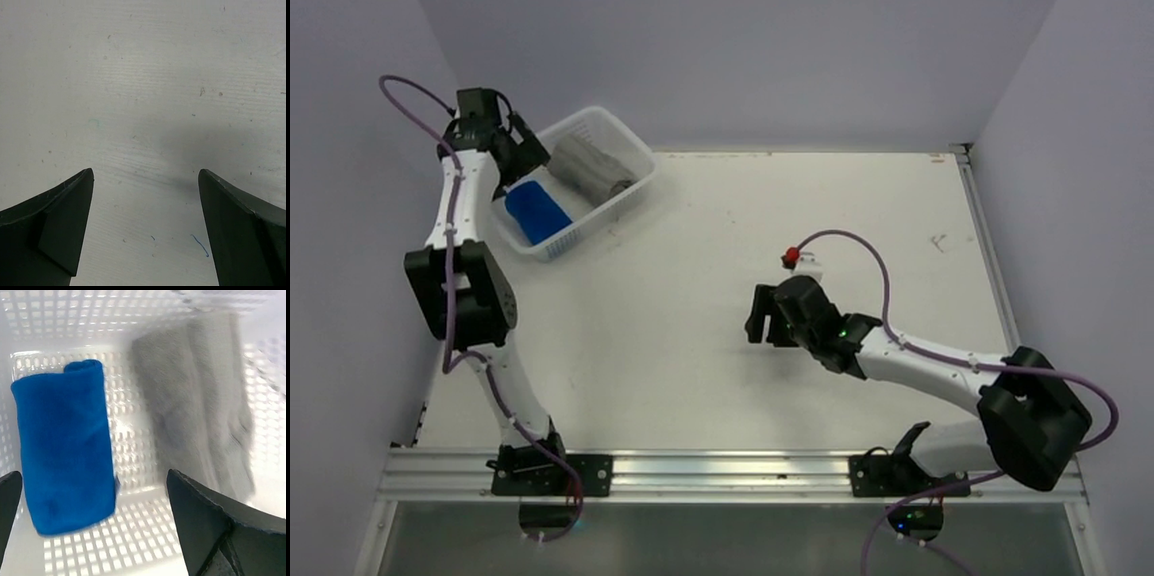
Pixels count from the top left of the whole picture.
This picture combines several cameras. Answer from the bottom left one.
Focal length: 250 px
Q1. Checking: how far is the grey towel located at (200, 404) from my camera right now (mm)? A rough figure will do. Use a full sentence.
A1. From where the picture was taken, the grey towel located at (200, 404) is about 244 mm away.

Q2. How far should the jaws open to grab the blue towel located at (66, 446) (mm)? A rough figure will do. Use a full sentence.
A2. For the blue towel located at (66, 446), the width is 86 mm.

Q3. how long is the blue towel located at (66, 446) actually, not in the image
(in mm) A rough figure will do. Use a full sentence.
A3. The overall length of the blue towel located at (66, 446) works out to 151 mm.

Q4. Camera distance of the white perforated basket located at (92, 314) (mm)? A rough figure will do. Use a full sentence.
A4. From the lens, the white perforated basket located at (92, 314) is about 226 mm away.

